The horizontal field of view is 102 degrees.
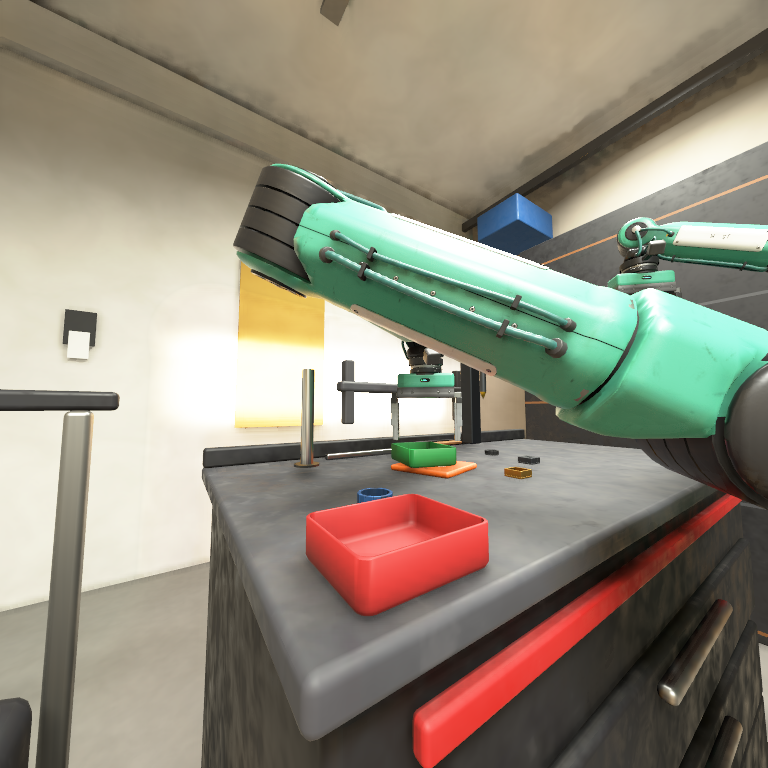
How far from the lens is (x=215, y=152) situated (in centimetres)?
204.6

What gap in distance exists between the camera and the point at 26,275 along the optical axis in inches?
60.23

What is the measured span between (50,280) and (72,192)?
0.495 metres

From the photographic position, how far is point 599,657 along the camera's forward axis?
0.326 meters

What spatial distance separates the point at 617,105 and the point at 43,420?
391.3 centimetres

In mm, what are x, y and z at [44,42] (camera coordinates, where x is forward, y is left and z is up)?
(1569, 1715, 1725)

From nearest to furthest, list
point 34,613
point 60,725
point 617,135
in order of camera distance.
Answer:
point 60,725 → point 34,613 → point 617,135

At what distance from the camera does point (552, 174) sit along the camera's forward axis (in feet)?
8.146

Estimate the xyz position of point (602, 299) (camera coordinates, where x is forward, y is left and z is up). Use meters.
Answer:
(0.213, -0.149, 0.058)

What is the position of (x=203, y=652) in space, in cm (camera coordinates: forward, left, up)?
(118.0, 68.5, -101.9)

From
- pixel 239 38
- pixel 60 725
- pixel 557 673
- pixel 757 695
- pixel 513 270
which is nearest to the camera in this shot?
pixel 513 270

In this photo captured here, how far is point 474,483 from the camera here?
1.686ft

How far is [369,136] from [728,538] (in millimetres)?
2908

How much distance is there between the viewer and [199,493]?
73.72 inches

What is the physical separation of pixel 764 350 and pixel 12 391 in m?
0.789

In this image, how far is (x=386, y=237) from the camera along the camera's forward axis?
243mm

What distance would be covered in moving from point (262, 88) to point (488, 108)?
150.8 centimetres

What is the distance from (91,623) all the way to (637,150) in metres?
4.108

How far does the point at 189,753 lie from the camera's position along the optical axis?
2.737 ft

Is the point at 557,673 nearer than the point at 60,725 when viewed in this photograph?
Yes

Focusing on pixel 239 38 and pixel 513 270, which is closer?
pixel 513 270

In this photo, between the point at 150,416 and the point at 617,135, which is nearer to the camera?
the point at 150,416

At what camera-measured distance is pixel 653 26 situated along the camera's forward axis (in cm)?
167.8
